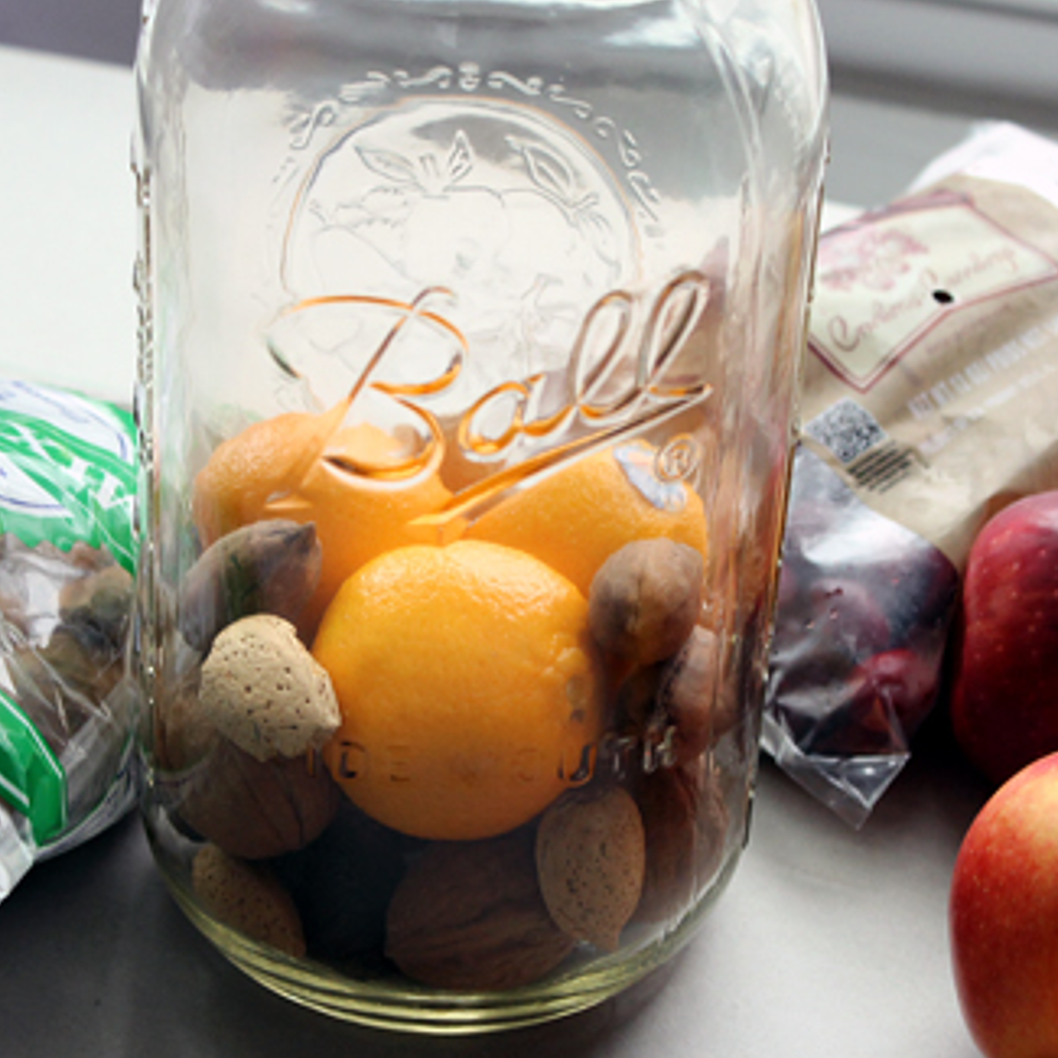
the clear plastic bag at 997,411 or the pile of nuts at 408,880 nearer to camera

the pile of nuts

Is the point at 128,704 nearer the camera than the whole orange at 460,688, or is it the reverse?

the whole orange at 460,688

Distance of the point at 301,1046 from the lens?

~17.7 inches

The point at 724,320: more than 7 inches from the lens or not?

yes

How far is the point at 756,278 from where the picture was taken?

~17.0 inches

